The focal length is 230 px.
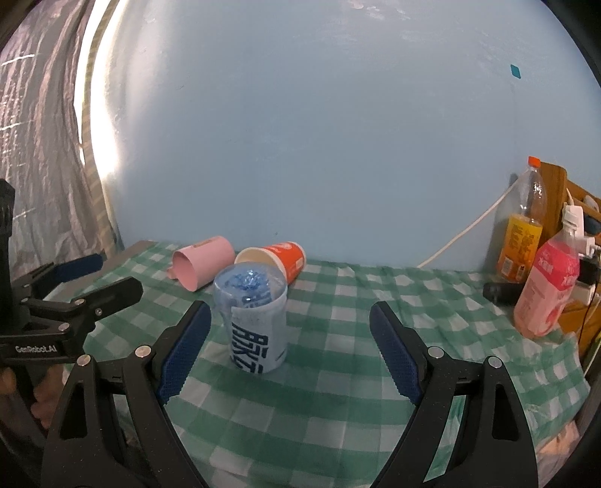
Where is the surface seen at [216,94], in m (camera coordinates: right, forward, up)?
(-0.158, 0.386, 0.309)

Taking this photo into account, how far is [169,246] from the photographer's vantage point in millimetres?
527

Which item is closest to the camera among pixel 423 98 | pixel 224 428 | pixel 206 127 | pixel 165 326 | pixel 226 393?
pixel 224 428

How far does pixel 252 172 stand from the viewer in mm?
438

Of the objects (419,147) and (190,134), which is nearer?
(419,147)

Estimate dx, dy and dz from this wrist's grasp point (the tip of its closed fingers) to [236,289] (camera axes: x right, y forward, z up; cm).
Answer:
(-4.9, 6.4, -0.3)

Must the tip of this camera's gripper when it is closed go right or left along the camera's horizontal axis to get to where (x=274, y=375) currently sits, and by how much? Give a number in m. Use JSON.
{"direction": "left", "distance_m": 0.021}

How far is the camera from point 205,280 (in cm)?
35.6

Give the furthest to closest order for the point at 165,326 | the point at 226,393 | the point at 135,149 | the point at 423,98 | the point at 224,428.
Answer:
the point at 135,149 → the point at 423,98 → the point at 165,326 → the point at 226,393 → the point at 224,428

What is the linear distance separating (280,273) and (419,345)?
162 mm

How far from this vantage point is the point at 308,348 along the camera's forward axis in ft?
0.84

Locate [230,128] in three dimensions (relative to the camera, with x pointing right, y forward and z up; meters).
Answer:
(-0.126, 0.411, 0.230)

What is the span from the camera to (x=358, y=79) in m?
0.32

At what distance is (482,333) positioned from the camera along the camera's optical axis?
23.1 cm

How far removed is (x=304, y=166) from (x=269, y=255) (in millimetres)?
194

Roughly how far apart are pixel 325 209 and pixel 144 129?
494 mm

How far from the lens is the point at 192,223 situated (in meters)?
0.52

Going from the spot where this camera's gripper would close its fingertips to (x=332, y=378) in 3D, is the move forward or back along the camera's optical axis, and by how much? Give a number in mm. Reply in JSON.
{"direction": "forward", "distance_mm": 85}

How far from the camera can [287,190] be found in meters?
0.44

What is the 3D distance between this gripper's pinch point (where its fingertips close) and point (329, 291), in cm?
25.2

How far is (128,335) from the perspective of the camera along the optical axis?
24.6cm

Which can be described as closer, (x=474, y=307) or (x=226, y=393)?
(x=226, y=393)

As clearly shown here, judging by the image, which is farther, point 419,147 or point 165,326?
point 419,147

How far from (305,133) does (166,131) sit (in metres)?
0.33

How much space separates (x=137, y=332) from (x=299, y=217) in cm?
35.2

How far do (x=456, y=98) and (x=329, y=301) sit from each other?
17.43 inches

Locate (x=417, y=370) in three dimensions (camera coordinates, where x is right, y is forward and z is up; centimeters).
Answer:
(4.4, 6.3, -4.4)
